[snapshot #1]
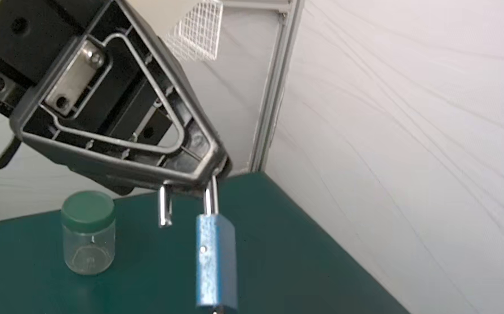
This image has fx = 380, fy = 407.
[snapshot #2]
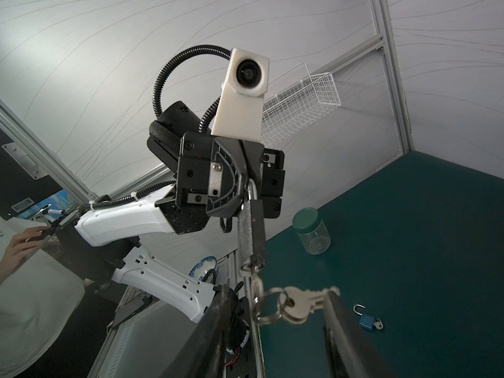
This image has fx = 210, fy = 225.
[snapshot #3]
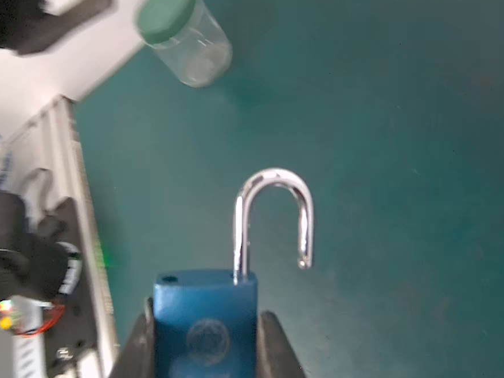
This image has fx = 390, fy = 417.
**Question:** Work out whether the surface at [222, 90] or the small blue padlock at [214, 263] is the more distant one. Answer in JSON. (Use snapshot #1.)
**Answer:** {"value": "surface at [222, 90]"}

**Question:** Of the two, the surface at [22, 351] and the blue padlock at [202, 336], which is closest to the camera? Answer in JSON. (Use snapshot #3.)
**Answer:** {"value": "blue padlock at [202, 336]"}

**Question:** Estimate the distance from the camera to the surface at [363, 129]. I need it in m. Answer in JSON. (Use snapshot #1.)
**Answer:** {"value_m": 0.757}

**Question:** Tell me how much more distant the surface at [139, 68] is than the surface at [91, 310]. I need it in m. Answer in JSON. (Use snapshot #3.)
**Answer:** {"value_m": 0.144}

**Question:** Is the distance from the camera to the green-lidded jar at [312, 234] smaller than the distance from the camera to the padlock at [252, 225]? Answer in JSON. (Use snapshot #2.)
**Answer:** {"value": false}

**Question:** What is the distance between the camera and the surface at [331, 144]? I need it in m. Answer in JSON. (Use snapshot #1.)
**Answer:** {"value_m": 0.826}

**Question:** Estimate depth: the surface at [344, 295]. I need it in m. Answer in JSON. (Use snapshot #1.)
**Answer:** {"value_m": 0.703}

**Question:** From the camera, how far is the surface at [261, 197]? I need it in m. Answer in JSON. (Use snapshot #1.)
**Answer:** {"value_m": 0.911}

